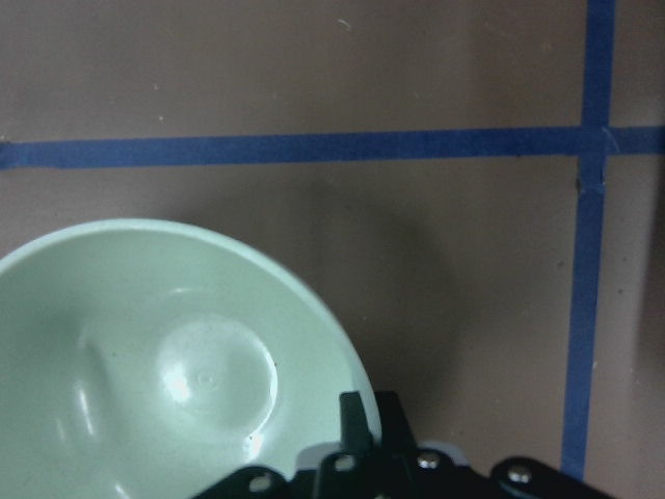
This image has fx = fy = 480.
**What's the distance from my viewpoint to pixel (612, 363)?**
188 millimeters

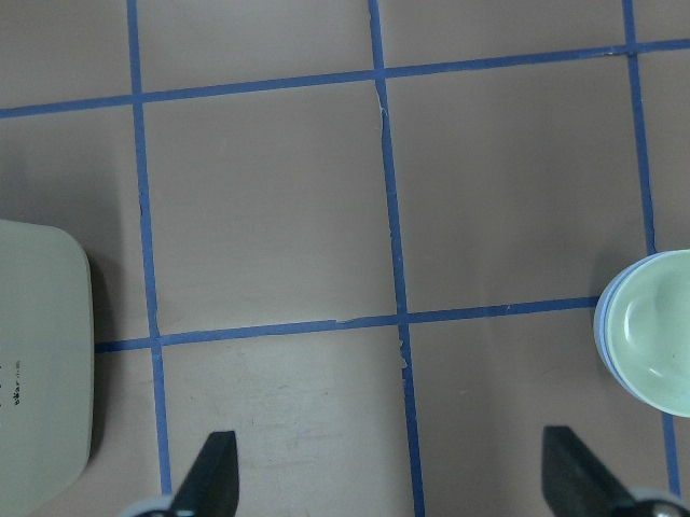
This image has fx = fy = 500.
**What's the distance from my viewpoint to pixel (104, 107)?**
498 millimeters

